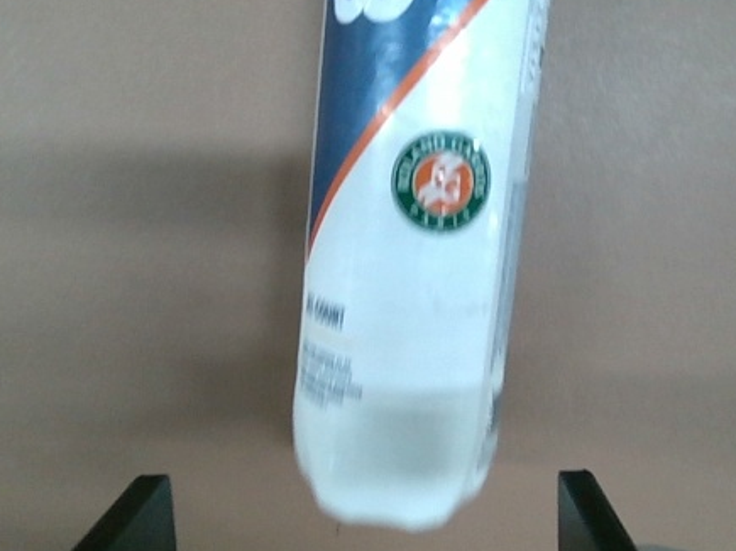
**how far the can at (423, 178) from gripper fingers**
8.6 centimetres

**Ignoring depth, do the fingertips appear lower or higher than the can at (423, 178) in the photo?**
lower

